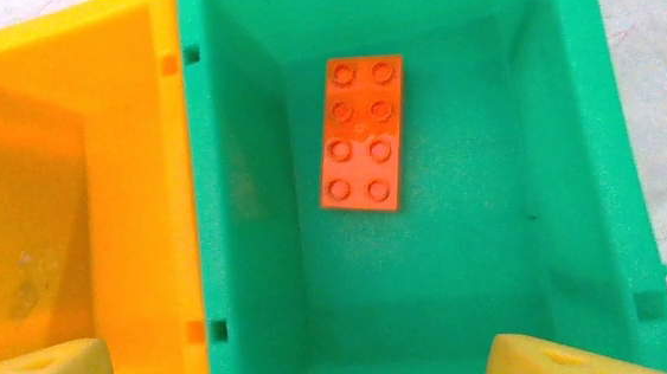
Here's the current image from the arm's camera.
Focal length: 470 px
Looking at the picture, would you say the green bin at pixel (475,292) is left or right of the yellow-orange bin at pixel (46,231)? Right
Would a 0.2 m forward shift leave the gripper's fingertips short of the yellow-orange bin at pixel (46,231)? Return a boolean. False
For the yellow-orange bin at pixel (46,231) to reach the green bin at pixel (475,292), which vertical direction in the image does it need to move? Down
Is 0.06 m of forward travel too little to carry the fingertips to the point where they line up with the green bin at pixel (475,292)? Return a boolean. True
